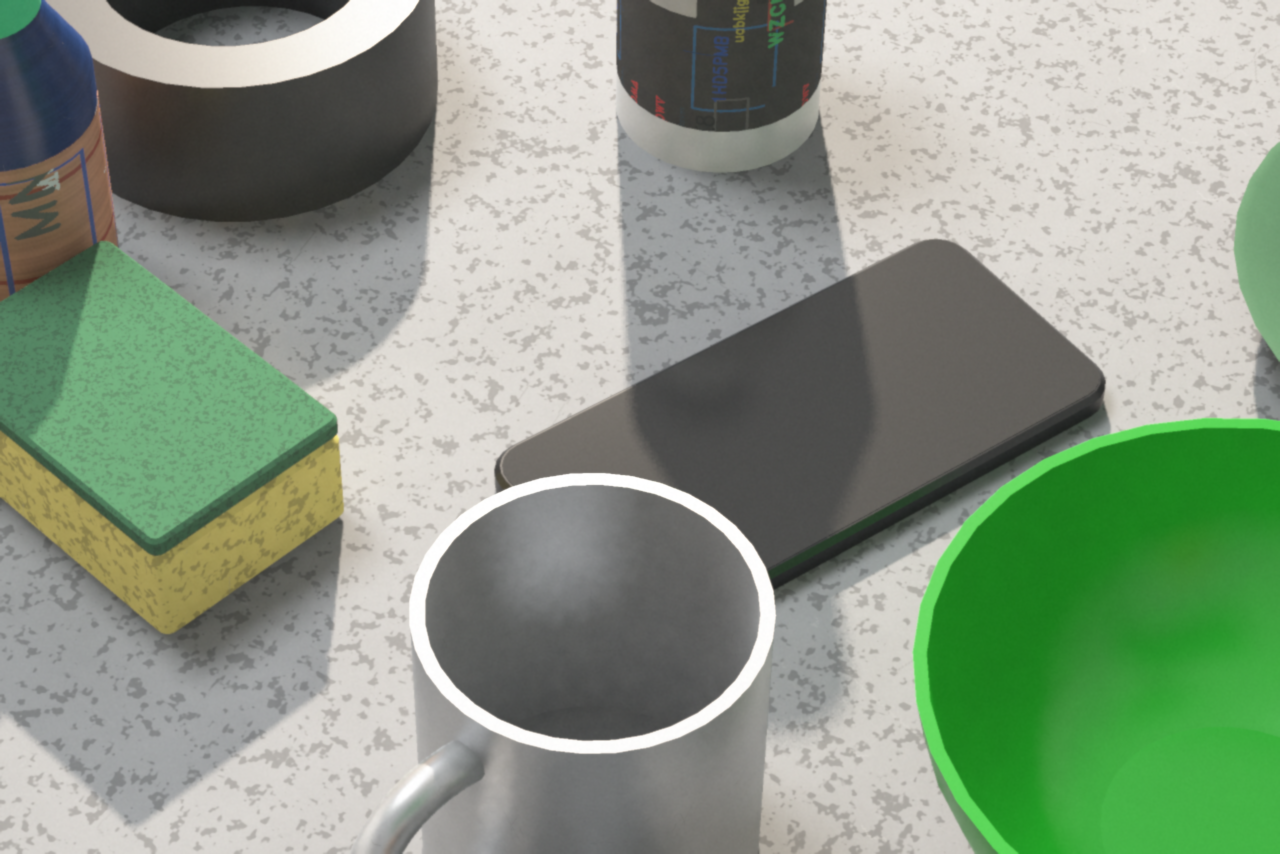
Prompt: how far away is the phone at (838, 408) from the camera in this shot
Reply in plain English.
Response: The phone at (838, 408) lies at roughly 822 mm from the camera.

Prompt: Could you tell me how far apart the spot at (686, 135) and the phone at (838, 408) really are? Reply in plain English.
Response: A string stretched from the spot at (686, 135) to the phone at (838, 408) would measure 107 mm.

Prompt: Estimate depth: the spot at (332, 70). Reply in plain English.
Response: The spot at (332, 70) sits 852 mm from the camera.

